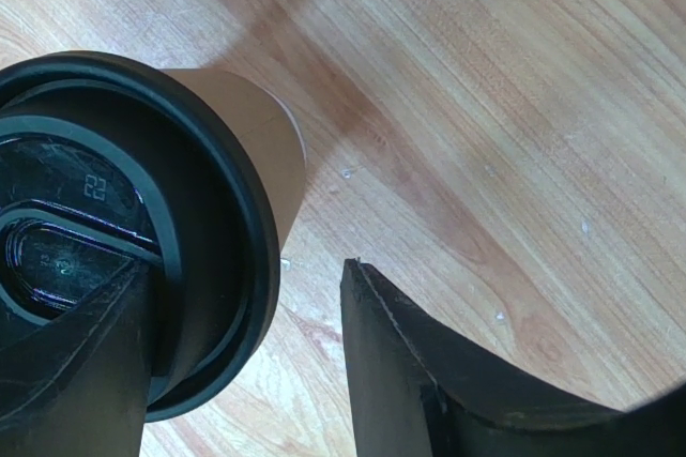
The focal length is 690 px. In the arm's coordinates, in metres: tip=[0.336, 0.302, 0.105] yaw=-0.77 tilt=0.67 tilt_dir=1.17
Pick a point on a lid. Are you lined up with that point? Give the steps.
Lid: pixel (54, 217)
Where the gripper would land if it went straight down: (245, 276)
Error right in the image ≈ -0.037 m
Error up in the image ≈ 0.015 m
Image right, in the arm's axes = (cos(yaw), sin(yaw)) = (cos(-0.77), sin(-0.77)) = (0.718, -0.696)
Image up, in the arm's axes = (-sin(yaw), cos(yaw)) = (0.696, 0.718)
Move = error right × image right + error up × image up = -0.037 × (0.718, -0.696) + 0.015 × (0.696, 0.718) = (-0.016, 0.037) m
Goal = tip + move = (0.336, 0.302) + (-0.016, 0.037) = (0.320, 0.339) m
Distance to move = √((-0.016)² + 0.037²) = 0.040 m
Lined up (within 0.02 m)? 0.040 ≥ 0.02, so no
